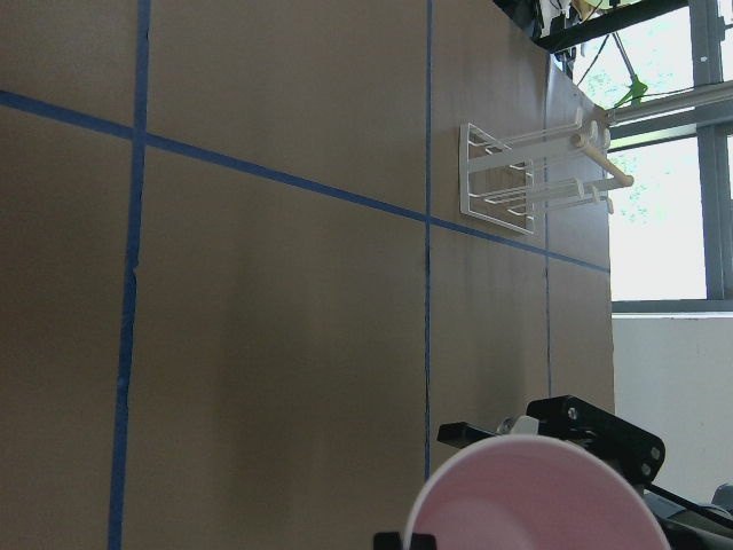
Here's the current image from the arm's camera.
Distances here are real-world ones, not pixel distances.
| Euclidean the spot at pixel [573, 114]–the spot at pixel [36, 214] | 1.097 m. |
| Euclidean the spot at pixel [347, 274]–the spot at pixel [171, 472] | 0.262 m. |
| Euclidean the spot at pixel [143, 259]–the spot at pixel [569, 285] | 0.907 m. |
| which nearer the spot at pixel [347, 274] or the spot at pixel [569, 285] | The spot at pixel [347, 274]. |
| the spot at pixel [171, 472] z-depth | 0.412 m. |
